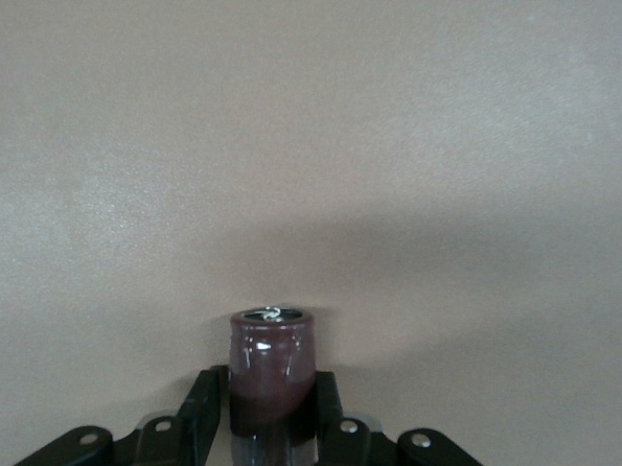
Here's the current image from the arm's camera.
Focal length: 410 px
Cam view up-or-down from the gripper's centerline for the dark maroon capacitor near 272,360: Up
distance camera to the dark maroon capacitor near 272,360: 5.4 inches
